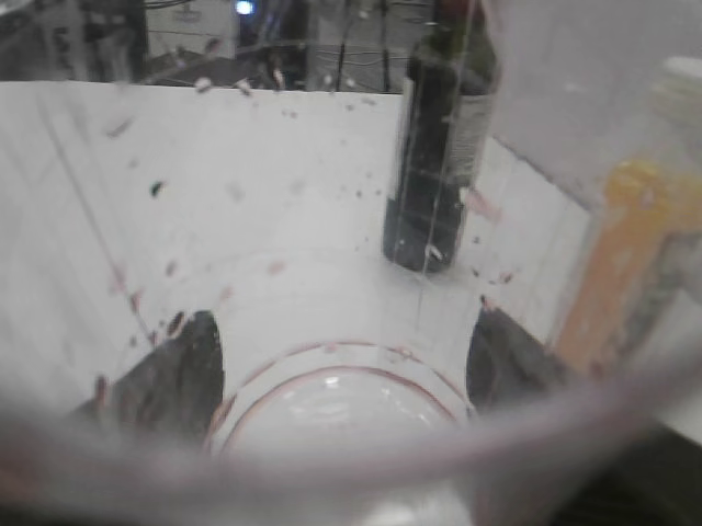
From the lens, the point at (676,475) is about 0.064 m away.
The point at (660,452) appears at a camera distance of 0.071 m.
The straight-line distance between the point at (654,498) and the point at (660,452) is 0.014 m.
